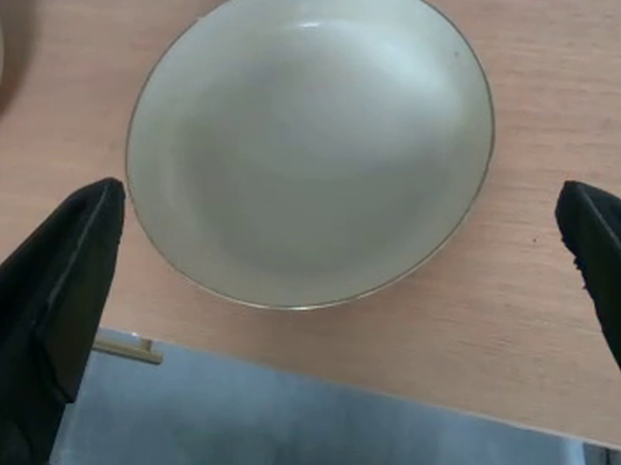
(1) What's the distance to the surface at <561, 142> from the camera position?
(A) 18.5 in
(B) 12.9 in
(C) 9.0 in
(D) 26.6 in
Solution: (C)
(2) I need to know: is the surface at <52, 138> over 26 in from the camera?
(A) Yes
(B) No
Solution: (B)
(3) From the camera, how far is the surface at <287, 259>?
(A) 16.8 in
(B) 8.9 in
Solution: (B)
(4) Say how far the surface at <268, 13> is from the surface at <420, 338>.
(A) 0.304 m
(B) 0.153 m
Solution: (B)
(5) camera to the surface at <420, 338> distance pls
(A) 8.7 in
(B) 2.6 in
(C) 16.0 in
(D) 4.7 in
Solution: (A)
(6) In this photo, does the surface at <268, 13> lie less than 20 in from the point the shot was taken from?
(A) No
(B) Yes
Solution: (B)
